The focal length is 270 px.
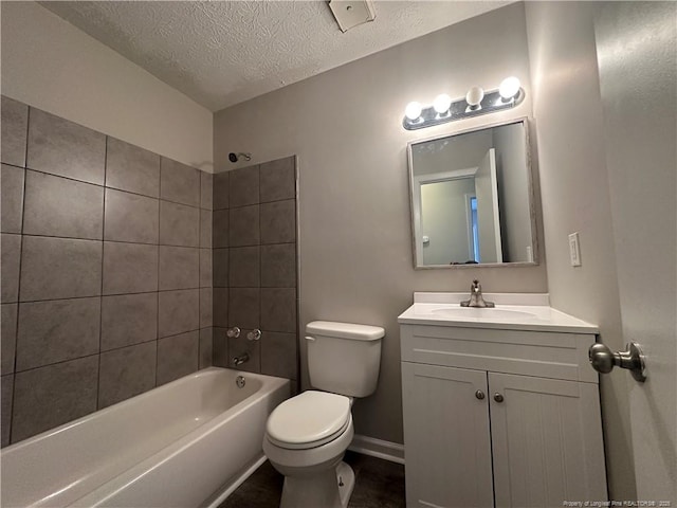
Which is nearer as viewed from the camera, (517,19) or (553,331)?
(553,331)

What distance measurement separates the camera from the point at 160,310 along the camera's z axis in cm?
176

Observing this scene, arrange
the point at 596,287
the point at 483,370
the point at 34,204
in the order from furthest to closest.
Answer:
the point at 34,204 > the point at 483,370 > the point at 596,287

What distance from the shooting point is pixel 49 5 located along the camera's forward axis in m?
1.33

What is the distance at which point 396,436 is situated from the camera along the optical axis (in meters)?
1.55

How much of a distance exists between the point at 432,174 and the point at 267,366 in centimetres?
162

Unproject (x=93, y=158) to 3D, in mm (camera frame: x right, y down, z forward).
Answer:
(-1332, -521, 1481)

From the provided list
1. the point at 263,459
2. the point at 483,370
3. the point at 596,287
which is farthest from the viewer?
the point at 263,459

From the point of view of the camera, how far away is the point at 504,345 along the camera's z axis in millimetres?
982

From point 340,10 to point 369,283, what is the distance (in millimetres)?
1444

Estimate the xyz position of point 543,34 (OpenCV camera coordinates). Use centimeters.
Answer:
(84, -90, 112)

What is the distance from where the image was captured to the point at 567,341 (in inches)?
35.0

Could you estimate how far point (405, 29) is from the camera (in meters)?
1.53

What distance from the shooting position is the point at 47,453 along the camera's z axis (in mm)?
1220

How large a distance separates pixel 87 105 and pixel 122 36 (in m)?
0.44

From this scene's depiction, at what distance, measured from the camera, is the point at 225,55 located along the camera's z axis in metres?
1.67

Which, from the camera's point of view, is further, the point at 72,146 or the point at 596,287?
the point at 72,146

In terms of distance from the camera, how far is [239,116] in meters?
2.14

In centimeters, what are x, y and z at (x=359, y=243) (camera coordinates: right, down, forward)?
(13, -6, 167)

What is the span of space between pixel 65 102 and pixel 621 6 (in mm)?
2128

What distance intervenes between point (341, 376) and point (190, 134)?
202cm

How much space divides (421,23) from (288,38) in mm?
748
